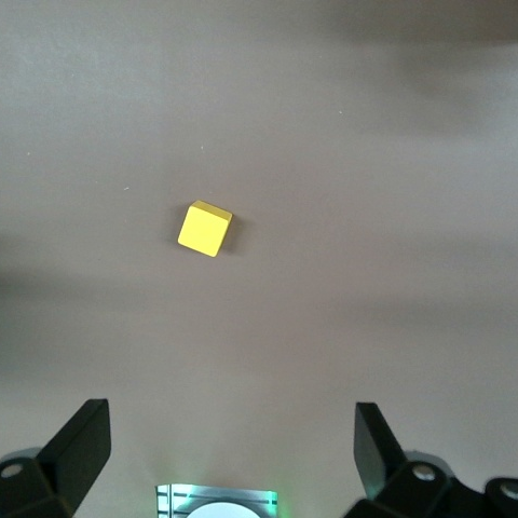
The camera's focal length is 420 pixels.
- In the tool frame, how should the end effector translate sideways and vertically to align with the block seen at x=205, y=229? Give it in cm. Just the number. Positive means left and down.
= [+5.6, -5.8]
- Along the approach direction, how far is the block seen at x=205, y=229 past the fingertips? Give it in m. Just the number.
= 0.348
